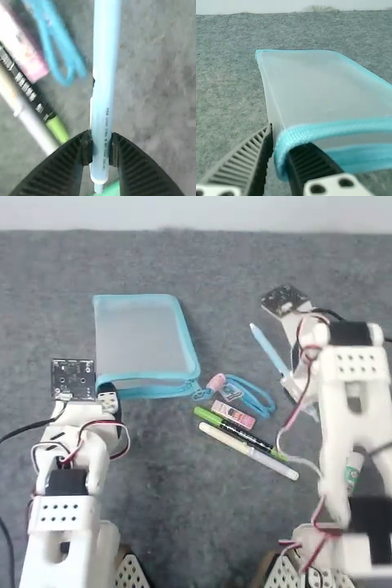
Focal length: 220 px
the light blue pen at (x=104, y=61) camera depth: 106 mm.
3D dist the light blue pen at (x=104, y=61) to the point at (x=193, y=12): 122 mm.
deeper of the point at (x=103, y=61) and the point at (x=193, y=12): The point at (x=193, y=12).
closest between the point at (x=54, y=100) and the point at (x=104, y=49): The point at (x=104, y=49).
